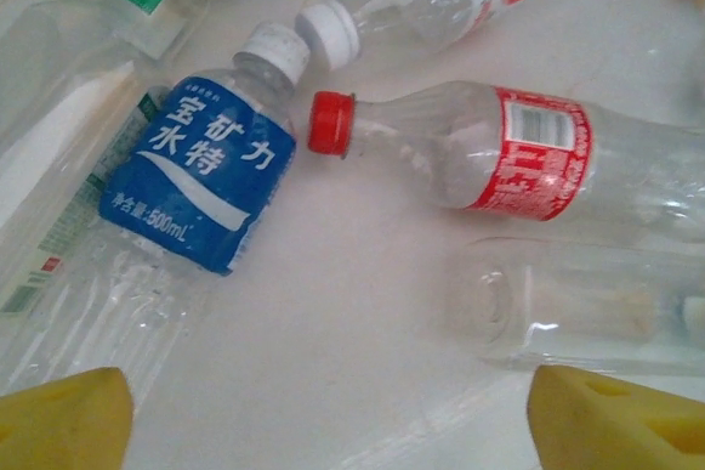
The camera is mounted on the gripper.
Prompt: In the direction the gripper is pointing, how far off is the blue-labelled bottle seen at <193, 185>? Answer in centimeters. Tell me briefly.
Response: Something like 9.8cm.

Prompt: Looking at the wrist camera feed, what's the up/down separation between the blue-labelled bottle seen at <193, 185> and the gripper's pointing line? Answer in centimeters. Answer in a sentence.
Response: Move 0.4cm up.

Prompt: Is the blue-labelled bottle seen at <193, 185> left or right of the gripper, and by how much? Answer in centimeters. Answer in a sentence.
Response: My estimate is 5.1cm to the left.

